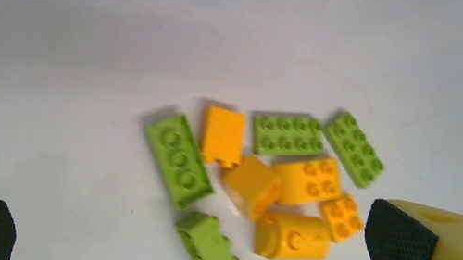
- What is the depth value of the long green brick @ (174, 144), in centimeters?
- ~26.6cm
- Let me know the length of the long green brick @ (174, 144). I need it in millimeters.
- ~63mm
